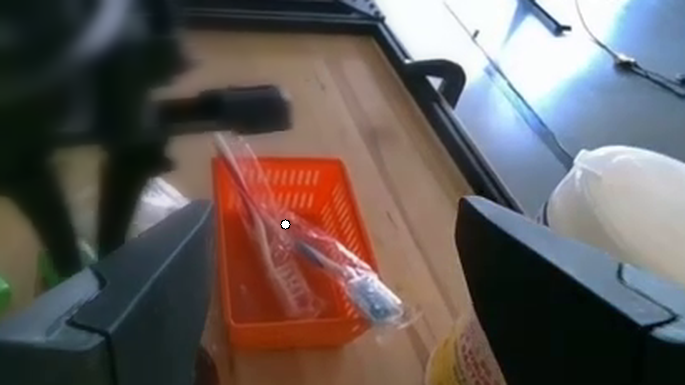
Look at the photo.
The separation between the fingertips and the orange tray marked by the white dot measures 0.317 m.
